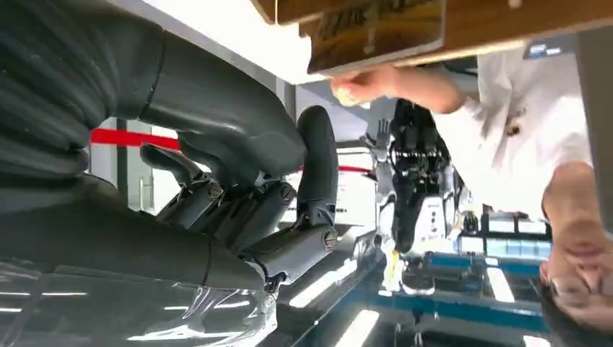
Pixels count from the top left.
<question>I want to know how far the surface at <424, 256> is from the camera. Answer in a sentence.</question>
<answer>It's roughly 2.08 metres from the lens.</answer>
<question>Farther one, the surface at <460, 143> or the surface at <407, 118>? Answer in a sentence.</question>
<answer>That would be the surface at <407, 118>.</answer>
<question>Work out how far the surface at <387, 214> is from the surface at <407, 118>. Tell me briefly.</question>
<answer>About 0.63 metres.</answer>
